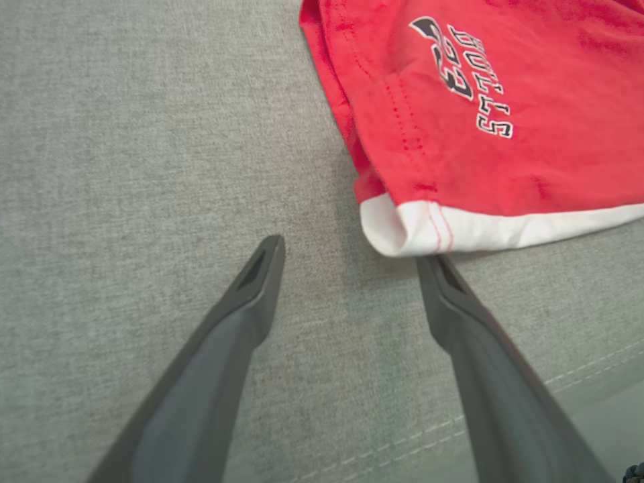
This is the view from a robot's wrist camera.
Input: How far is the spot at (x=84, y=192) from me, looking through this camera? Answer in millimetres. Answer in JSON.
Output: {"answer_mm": 105}
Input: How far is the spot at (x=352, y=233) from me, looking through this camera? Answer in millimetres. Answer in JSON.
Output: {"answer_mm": 119}
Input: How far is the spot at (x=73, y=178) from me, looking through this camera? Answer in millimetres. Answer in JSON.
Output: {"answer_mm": 105}
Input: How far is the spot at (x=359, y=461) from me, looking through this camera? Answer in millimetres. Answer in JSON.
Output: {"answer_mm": 104}
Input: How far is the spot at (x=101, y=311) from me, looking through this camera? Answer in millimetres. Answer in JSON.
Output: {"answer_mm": 96}
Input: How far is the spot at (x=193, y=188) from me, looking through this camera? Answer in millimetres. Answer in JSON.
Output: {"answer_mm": 112}
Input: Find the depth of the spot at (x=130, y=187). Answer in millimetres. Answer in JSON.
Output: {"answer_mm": 108}
